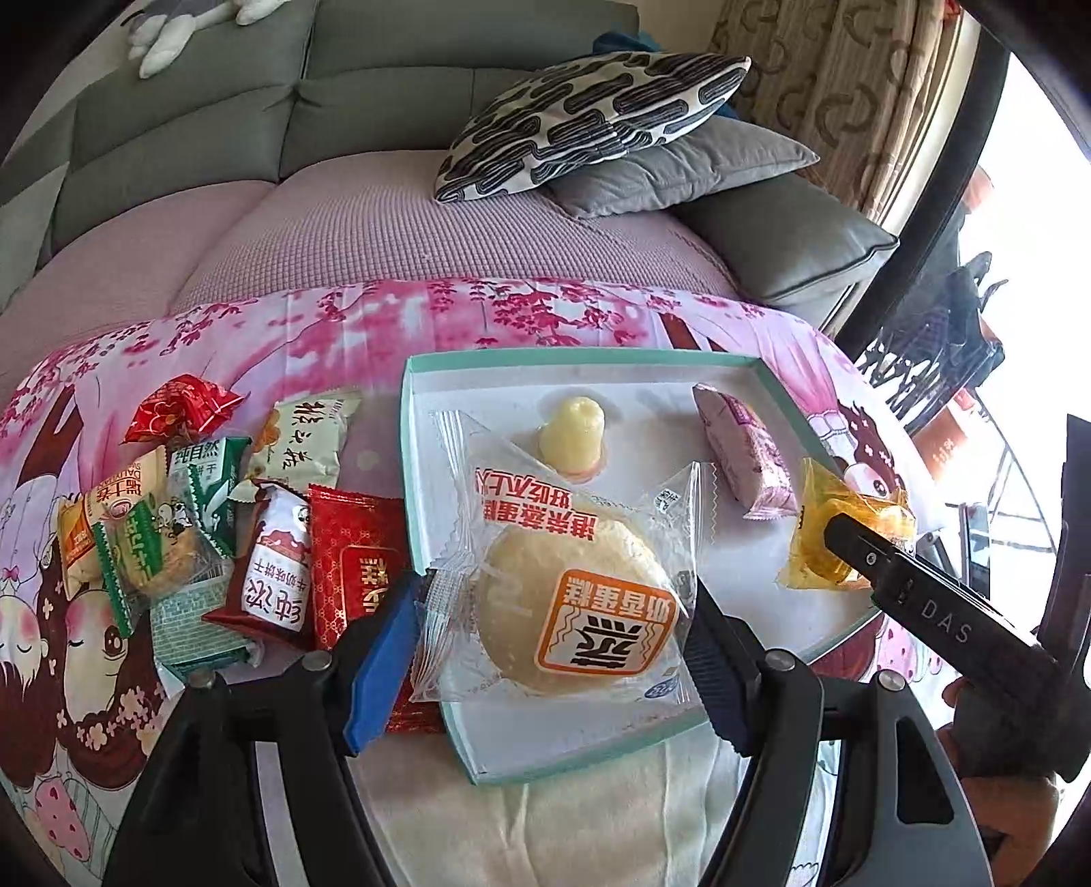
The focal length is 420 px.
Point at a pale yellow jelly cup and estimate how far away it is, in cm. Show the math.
Pixel: (573, 434)
Edge pixels: (537, 439), (603, 440)
Size in the image = sqrt((603 - 537)^2 + (440 - 439)^2) = 66 px
True size ≈ 3.9 cm
Depth = focal length * true size / size in the image = 420 * 3.9 / 66 = 24.8 cm
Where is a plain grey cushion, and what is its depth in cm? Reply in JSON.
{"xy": [689, 171], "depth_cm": 43.6}
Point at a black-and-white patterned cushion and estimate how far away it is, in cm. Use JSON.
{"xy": [587, 117], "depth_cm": 35.8}
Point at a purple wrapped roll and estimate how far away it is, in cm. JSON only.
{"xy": [747, 451], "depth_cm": 23.8}
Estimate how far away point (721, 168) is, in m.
0.43
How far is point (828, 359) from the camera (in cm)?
42.2
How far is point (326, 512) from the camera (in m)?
0.18
